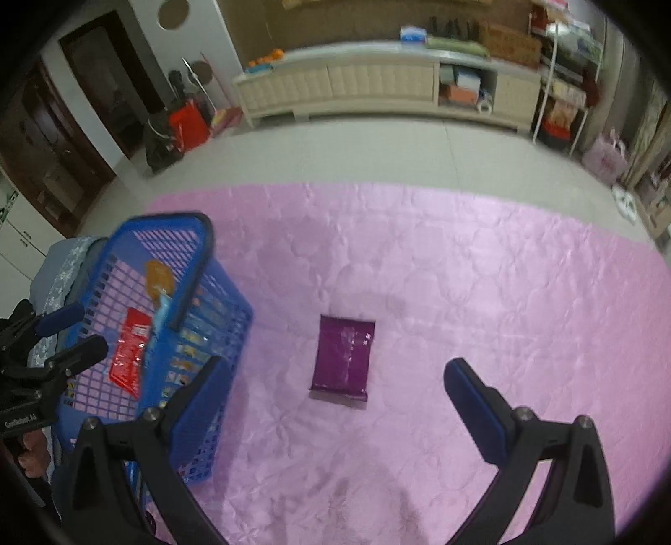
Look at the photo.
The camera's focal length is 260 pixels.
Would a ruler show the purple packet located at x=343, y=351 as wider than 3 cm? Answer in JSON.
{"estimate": true}

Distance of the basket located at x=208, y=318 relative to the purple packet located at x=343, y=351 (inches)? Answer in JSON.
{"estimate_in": 4.8}

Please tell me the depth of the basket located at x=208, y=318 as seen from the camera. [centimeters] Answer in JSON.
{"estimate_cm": 18.5}

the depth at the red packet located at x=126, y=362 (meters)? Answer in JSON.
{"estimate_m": 0.195}

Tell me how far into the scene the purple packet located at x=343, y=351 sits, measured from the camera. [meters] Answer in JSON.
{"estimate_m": 0.230}

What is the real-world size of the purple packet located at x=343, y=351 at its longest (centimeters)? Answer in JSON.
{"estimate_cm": 6.9}

